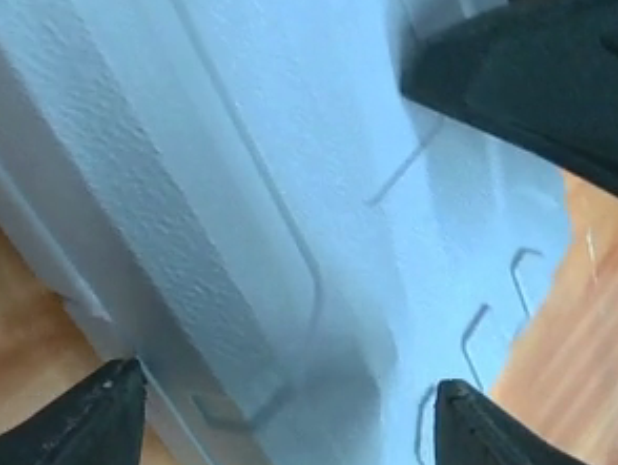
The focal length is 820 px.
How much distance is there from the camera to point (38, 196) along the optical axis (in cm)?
12.4

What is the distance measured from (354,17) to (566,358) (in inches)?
8.74

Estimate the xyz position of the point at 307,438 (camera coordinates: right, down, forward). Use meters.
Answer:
(0.000, 0.036, 0.141)

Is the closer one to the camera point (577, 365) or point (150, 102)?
point (150, 102)

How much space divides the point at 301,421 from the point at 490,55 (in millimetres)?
73

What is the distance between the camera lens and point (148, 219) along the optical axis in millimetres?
122

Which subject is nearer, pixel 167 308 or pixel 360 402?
pixel 167 308

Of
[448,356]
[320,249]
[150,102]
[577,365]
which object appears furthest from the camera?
[577,365]

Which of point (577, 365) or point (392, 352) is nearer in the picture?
point (392, 352)

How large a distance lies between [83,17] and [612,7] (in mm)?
87

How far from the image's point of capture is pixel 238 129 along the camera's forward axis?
0.13 meters

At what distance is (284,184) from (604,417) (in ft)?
0.91

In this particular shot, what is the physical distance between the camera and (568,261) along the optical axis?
325 mm

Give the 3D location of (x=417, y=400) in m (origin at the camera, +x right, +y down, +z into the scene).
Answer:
(0.021, 0.033, 0.162)

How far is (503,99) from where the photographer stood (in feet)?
0.50

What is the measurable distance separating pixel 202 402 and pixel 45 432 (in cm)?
3.6

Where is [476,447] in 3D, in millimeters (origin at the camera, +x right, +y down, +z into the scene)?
(23, 29, 111)

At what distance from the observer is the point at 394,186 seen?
158 millimetres

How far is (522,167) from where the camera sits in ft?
0.64

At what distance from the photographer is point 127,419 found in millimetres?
131

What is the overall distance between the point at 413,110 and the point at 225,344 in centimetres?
6.2

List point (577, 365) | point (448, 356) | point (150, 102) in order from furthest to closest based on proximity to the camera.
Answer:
point (577, 365), point (448, 356), point (150, 102)

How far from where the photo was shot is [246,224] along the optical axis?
0.13m
